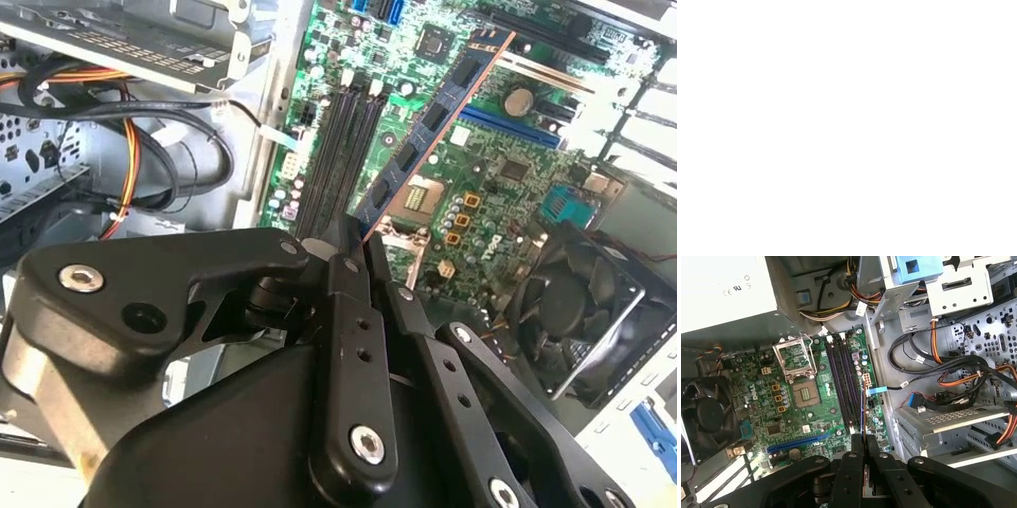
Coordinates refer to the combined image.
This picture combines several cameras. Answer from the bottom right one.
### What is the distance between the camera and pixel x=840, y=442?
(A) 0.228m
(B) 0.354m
B

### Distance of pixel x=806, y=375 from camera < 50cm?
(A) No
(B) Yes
B

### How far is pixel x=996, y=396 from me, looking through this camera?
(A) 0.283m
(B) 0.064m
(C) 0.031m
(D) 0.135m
A

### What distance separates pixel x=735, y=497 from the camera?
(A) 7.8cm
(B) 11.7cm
A

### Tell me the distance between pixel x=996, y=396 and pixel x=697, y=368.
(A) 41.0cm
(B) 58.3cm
A

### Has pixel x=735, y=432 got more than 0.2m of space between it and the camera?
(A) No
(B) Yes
B

